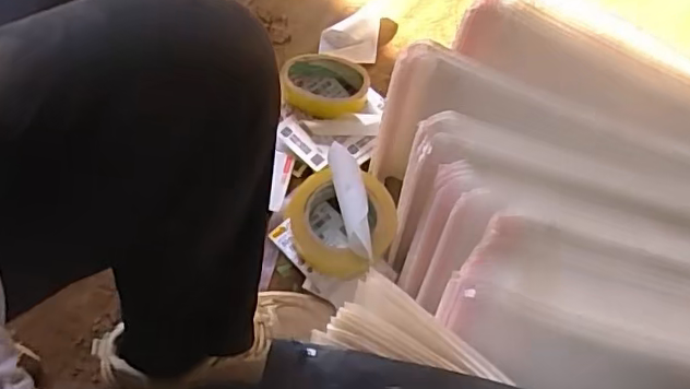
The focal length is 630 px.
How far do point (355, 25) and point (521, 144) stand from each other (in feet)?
1.02

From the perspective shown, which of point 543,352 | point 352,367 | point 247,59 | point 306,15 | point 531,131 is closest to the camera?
point 247,59

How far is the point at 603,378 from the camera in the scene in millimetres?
543

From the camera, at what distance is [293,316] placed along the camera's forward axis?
2.160 ft

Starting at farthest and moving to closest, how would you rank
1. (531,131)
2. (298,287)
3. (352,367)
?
1. (298,287)
2. (531,131)
3. (352,367)

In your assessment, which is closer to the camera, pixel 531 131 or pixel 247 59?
pixel 247 59

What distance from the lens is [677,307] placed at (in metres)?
0.57

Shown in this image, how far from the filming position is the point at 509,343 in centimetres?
56.1

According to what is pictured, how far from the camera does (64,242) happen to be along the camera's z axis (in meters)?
0.54

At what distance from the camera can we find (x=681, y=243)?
0.59 m

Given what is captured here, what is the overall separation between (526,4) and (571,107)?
0.13 meters

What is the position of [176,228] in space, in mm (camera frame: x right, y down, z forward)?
(-144, 29, 536)

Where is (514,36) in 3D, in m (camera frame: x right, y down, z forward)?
(0.181, -0.168, 0.668)

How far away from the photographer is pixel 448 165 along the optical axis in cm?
60.8

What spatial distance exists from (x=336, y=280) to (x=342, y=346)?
0.17 metres

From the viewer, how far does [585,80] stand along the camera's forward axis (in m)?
0.64

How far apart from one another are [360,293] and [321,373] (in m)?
0.08

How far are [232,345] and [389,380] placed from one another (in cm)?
15.7

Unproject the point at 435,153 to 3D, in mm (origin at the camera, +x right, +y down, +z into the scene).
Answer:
(88, -40, 611)

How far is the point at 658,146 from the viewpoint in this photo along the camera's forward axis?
0.61m

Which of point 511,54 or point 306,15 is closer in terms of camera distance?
point 511,54

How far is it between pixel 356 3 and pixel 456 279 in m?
0.45

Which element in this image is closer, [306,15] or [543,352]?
[543,352]
